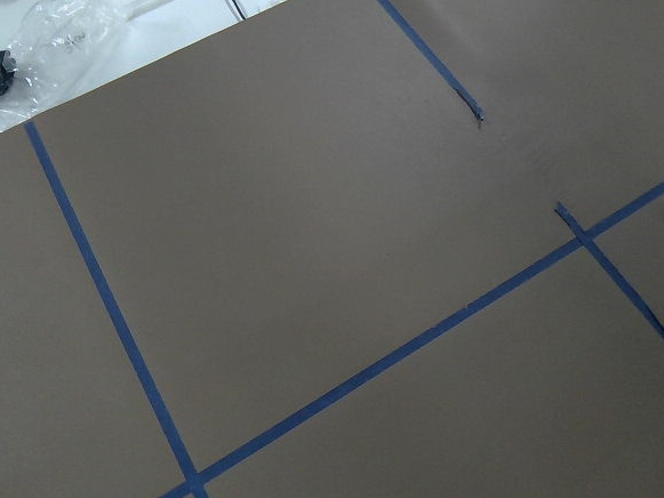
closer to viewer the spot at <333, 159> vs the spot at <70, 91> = the spot at <333, 159>
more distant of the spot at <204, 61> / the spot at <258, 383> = the spot at <204, 61>
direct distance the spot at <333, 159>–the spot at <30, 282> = 30.5cm
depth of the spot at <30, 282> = 49.1cm
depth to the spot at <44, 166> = 53.4cm
